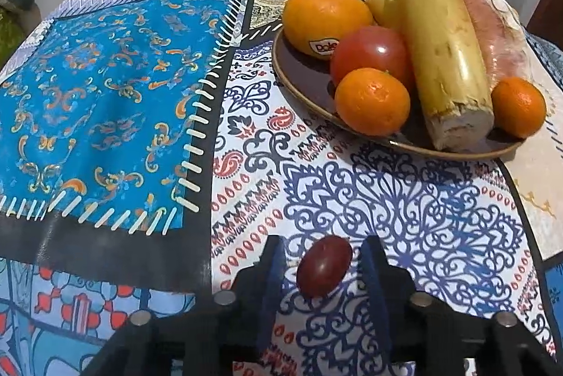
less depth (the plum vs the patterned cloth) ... the plum
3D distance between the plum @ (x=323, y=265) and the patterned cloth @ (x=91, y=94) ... 17.9 centimeters
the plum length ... 3.0 centimeters
